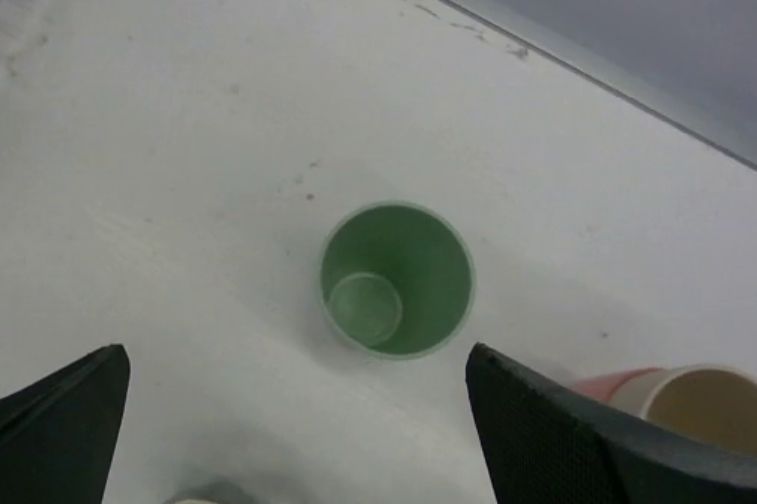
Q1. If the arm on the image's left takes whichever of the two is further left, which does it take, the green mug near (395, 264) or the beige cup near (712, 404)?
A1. the green mug

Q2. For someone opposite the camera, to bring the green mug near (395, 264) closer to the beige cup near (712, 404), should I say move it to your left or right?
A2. left

